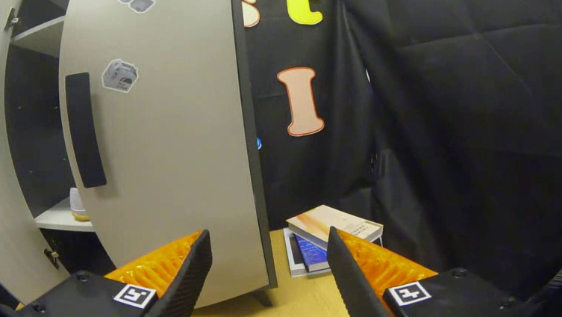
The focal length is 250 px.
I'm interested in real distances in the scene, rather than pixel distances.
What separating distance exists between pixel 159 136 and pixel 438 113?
0.794 m

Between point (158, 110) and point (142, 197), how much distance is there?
0.447 ft

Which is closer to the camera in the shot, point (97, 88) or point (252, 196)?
point (97, 88)

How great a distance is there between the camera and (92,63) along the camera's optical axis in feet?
0.674

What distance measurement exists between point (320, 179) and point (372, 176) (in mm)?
244

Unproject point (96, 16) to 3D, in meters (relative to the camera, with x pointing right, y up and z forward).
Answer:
(-0.244, 0.206, 0.185)

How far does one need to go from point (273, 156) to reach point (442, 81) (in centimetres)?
67.1

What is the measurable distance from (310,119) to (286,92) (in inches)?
6.27

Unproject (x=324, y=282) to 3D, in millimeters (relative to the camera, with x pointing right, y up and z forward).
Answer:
(122, -389, 568)

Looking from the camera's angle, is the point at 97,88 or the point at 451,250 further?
the point at 451,250

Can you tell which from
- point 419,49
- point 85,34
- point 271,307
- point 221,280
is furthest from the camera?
point 419,49

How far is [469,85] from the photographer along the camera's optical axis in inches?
20.20

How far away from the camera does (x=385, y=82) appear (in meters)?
0.863

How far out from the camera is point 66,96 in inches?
6.81

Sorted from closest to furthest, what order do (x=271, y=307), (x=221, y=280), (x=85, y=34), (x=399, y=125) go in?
(x=85, y=34), (x=221, y=280), (x=271, y=307), (x=399, y=125)

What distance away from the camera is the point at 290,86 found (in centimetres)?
88.5

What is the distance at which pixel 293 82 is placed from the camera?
34.98 inches

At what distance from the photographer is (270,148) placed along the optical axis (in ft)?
2.851

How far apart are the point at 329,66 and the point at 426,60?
0.446m

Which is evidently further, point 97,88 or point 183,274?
point 97,88

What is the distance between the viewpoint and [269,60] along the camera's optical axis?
84.4 cm

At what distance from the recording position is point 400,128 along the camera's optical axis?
33.85 inches

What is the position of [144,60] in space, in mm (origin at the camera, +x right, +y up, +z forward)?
(-178, 140, 248)
